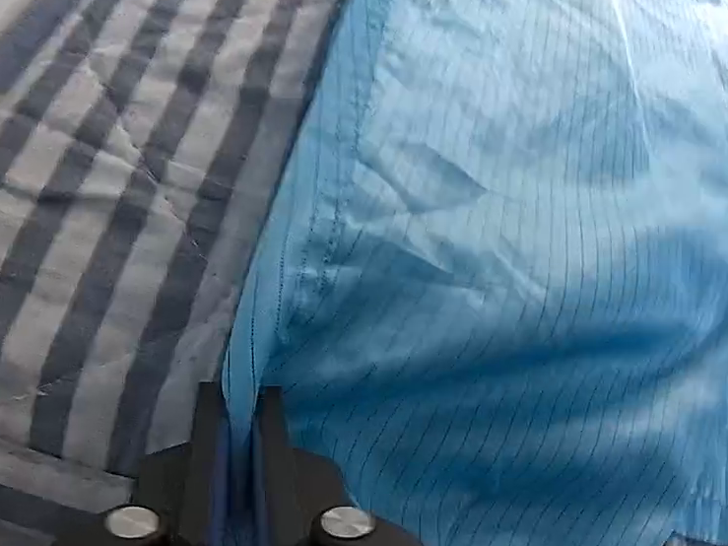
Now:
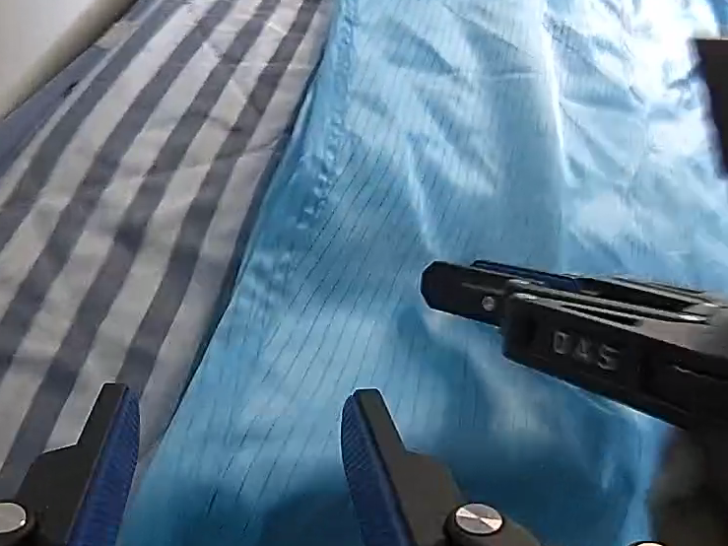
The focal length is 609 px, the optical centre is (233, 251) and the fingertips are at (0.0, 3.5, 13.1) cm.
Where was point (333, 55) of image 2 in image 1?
out of view
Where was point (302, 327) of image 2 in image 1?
[380, 164]
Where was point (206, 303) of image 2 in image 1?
[279, 140]
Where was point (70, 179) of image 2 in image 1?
[125, 29]
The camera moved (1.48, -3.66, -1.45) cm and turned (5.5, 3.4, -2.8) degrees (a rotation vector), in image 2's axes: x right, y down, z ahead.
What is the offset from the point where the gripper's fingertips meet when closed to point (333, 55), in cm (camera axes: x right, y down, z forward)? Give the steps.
Match in image 1: out of view, so can't triangulate
Depth by eye ≈ 31.3 cm
Right of the camera ≈ 5.4 cm
Down from the camera ≈ -10.5 cm
From the fingertips = (right, down, depth) - fingertips = (5.4, -10.5, 31.3) - (0.0, 3.5, 13.1) = (5.4, -14.0, 18.2) cm
Is that point where the fingertips would close? no
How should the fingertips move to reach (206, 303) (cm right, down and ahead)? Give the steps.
Match in image 1: (279, 140)
Lens distortion: small
With the camera's turn undone = (279, 140) rotated by (-5.5, -3.4, 2.8) degrees = (246, 201)
Shift in y = 201 - 303 = -102 px
Pixels from centre = 201 - 251 = -50 px
Depth = (focal length × move down - pixels from centre × move ahead) / shift = (609 × (-3.66) - (-50) × (-1.45)) / (-102) = (-2228.94 - 72.5) / (-102) = -2301.44 / (-102) = 22.6 cm
Right of the camera = (x - centre x) × depth / focal length = (206 - 233) × 22.6 / 609 = -1.0 cm
Down from the camera = (y - centre y) × depth / focal length = (303 - 251) × 22.6 / 609 = 1.9 cm
From the fingertips = (right, down, depth) - fingertips = (-1.0, 1.9, 22.6) - (0.0, 3.5, 13.1) = (-1.0, -1.6, 9.5) cm
Is that point where the fingertips would close? no
